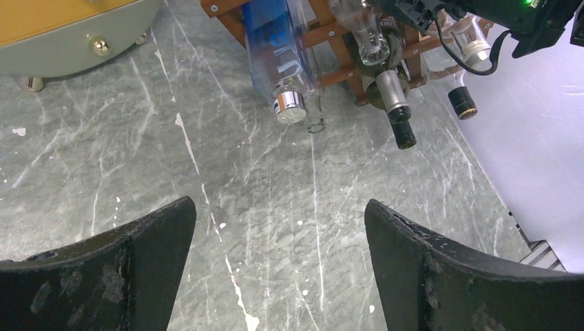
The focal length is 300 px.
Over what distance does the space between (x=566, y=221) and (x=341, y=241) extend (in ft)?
1.679

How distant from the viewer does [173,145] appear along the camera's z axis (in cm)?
40.9

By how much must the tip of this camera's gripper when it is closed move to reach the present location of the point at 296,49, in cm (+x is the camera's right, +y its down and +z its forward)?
(1.2, -14.6, 17.5)

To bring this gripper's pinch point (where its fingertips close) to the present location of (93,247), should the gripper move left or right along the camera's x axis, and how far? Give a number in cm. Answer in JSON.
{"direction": "left", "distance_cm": 5.0}

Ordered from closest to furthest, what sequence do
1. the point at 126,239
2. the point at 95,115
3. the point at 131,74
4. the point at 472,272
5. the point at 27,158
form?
the point at 472,272 → the point at 126,239 → the point at 27,158 → the point at 95,115 → the point at 131,74

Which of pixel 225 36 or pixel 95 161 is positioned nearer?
pixel 95 161

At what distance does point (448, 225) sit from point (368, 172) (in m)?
0.187

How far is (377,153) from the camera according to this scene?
1.823 feet

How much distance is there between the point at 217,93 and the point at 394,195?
1.142 ft

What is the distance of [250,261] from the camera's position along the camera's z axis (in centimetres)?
38.7

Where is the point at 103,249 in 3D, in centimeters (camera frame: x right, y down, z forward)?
(-5.1, 2.2, 8.0)

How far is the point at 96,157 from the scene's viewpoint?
0.365 metres

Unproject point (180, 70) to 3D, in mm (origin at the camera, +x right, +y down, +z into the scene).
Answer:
(-172, -151, 462)

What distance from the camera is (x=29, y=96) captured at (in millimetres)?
363

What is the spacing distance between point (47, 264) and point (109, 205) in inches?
12.90

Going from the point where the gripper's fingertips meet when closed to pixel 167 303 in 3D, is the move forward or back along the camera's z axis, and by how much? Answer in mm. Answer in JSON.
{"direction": "back", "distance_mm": 33}

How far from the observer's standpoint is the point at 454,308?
0.219ft

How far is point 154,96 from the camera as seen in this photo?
1.402 feet

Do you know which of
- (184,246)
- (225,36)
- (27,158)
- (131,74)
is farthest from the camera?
(225,36)

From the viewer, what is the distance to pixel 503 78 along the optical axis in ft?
2.090

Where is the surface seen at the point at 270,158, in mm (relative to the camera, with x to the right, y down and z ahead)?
(-32, -14, 461)

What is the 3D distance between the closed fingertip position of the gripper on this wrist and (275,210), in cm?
28.3

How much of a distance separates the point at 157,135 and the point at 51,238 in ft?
0.551

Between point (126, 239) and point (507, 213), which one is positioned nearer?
point (126, 239)

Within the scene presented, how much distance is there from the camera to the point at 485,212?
1.994 ft

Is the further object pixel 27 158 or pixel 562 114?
pixel 562 114

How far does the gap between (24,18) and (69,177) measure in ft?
0.544
